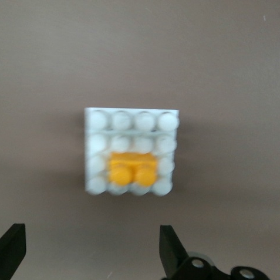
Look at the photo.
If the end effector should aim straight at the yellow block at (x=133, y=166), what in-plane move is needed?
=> right 43 mm; up 20 mm
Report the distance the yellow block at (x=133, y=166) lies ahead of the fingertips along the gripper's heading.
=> around 138 mm
